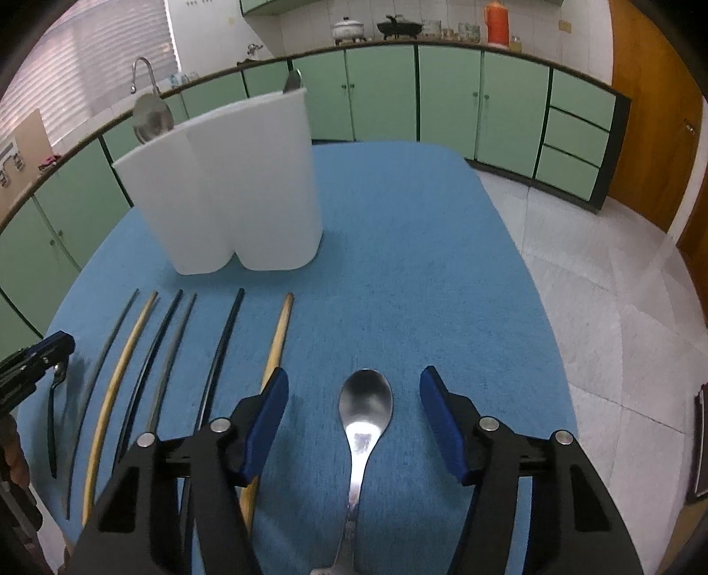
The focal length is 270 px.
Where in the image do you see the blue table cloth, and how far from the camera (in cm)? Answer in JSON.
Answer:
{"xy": [398, 274], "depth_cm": 18.7}

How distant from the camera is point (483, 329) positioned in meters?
0.152

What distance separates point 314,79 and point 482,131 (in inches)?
46.83

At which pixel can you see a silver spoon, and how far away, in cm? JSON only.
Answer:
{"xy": [366, 404], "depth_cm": 12.7}

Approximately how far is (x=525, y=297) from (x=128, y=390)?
0.964 feet

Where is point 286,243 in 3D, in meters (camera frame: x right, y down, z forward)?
(-0.047, -0.040, 0.181)

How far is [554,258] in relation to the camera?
890 millimetres

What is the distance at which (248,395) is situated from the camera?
0.456 ft

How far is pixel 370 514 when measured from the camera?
0.313 feet

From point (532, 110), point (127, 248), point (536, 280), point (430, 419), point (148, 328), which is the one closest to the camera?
point (430, 419)

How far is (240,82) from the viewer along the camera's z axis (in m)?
1.175

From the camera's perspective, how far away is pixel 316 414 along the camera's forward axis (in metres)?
0.130

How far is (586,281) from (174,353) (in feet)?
4.094

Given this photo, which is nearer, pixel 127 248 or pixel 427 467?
pixel 427 467

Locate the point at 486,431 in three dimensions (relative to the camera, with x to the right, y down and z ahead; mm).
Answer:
(41, 41, 71)

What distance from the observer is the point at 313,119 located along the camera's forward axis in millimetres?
1707

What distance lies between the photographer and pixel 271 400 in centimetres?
9.7

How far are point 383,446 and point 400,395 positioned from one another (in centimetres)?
2.8

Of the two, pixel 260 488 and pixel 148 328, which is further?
pixel 148 328
